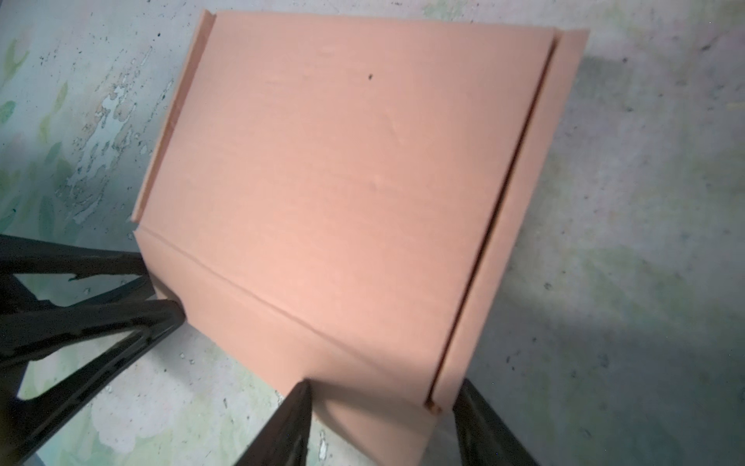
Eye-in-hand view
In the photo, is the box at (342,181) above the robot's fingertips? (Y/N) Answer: Y.
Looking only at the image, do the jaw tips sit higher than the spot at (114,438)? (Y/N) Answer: Y.
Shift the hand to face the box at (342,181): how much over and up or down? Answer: 11 mm left, then 65 mm up.
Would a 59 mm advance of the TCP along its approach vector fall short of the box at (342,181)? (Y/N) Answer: N.
